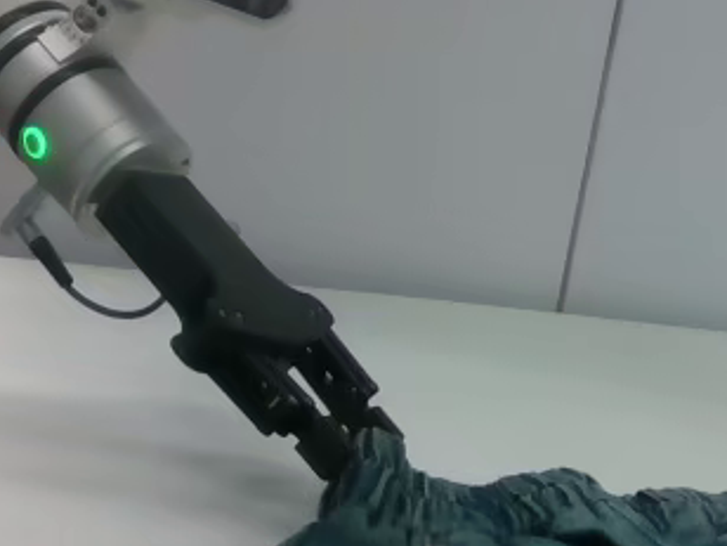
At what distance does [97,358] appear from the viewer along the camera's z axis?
2.425 feet

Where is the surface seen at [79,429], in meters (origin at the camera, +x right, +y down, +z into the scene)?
(-0.125, 0.069, 0.642)

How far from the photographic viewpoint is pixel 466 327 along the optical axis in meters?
0.898

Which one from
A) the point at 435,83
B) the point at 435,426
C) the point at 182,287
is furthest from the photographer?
the point at 435,83

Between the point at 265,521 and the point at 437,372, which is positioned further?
the point at 437,372

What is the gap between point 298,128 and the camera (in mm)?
914

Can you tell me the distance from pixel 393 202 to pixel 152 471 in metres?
0.373

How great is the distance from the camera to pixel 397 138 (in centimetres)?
92.4

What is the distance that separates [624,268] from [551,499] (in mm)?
418

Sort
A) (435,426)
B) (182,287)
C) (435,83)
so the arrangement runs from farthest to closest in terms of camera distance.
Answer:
(435,83) → (435,426) → (182,287)

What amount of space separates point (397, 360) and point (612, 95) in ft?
0.823

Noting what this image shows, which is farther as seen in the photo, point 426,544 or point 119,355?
point 119,355

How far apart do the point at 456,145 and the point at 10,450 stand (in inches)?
16.30

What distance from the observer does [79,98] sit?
1.826 feet

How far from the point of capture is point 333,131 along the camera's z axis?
917mm

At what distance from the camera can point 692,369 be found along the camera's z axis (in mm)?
877

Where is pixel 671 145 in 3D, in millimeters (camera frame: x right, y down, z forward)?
(206, -86, 948)

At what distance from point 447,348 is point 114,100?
0.337 m

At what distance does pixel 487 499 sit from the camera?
58.2cm

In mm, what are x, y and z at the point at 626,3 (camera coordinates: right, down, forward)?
(168, -172, 913)

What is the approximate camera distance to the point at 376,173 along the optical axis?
0.930 meters

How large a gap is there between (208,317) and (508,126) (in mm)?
437

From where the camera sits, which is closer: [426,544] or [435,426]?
[426,544]
